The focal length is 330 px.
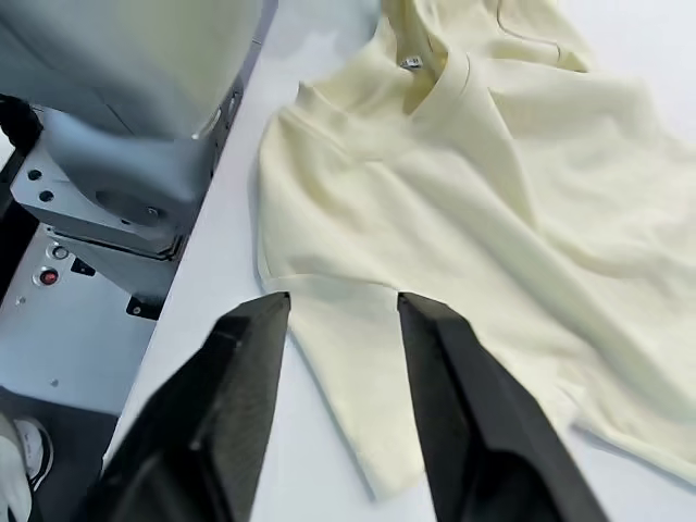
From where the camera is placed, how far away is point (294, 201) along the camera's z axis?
177 mm

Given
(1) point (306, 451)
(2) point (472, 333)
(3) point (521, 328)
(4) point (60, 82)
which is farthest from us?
(3) point (521, 328)

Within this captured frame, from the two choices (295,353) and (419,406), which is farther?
(295,353)

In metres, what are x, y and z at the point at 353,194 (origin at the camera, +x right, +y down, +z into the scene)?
(0.004, -0.050, 0.194)

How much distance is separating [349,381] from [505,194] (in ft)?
0.507

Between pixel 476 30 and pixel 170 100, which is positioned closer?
pixel 170 100

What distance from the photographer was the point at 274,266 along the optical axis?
0.553 feet

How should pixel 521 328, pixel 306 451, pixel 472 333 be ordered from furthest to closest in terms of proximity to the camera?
pixel 521 328 → pixel 306 451 → pixel 472 333

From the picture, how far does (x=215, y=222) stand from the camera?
0.167 metres

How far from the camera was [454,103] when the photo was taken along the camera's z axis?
0.206 meters

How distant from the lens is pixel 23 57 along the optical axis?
8.8 cm

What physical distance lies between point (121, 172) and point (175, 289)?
0.092 meters

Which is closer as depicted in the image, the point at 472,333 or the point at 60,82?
the point at 472,333

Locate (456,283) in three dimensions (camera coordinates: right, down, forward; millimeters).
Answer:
(65, 2, 198)

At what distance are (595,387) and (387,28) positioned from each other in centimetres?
27.2

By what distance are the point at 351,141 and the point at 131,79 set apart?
12.2cm

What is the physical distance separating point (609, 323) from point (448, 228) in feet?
0.388

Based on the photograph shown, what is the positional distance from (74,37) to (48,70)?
1.9 cm

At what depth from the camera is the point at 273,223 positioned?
0.566 ft

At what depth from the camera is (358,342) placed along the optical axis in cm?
17.2

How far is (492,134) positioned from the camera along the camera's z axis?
20.8cm

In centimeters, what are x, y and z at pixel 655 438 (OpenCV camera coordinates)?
(20.6, 10.6, 21.7)

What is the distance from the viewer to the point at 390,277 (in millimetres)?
184
